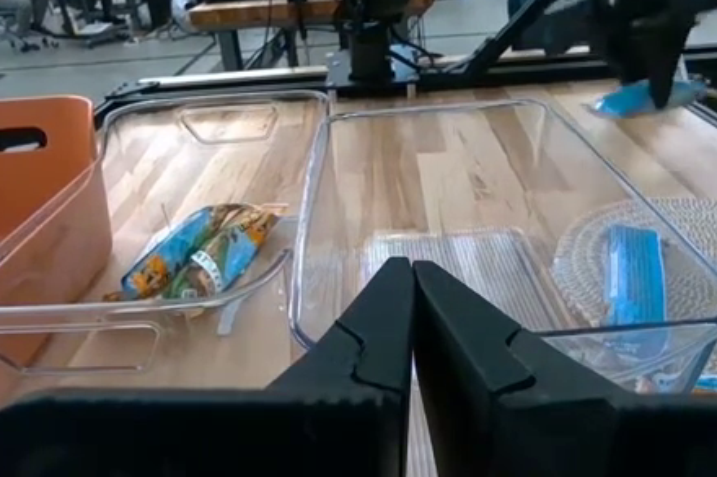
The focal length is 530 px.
[request] Which way should I jog the tool to line it up with the multicoloured bar located at (x=193, y=251), left or right?
[reply] left
[request] The multicoloured bar located at (x=193, y=251) — depth? Measure in centimetres.
[reply] 36.6
